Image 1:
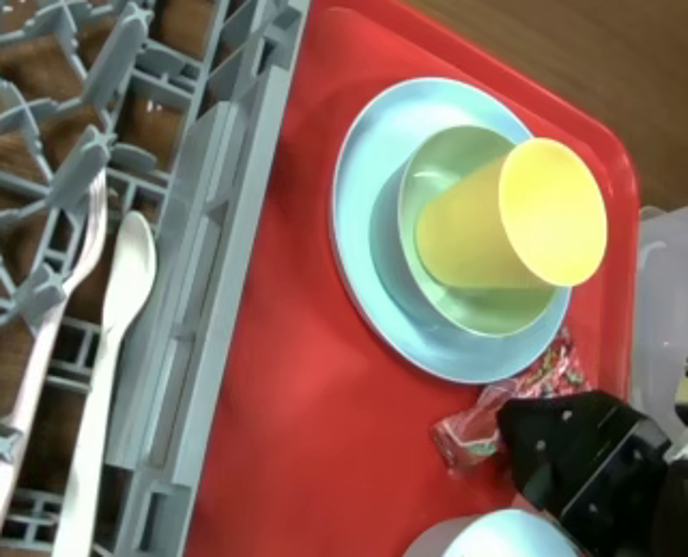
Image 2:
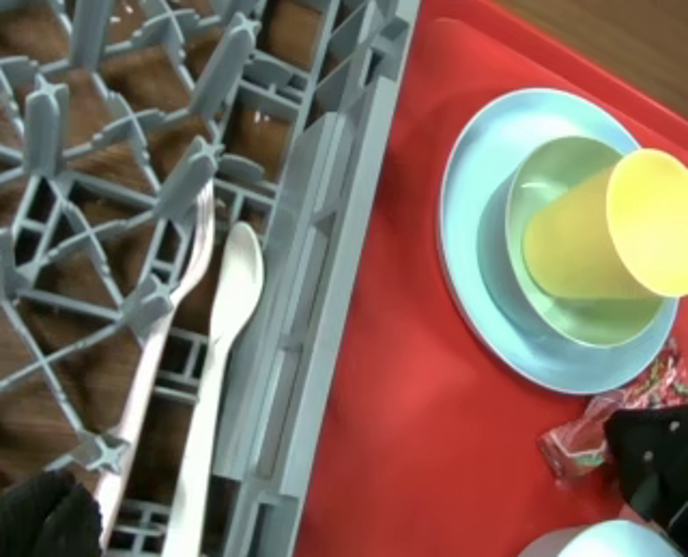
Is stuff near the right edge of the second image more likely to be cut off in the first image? no
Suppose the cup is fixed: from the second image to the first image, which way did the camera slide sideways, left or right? right
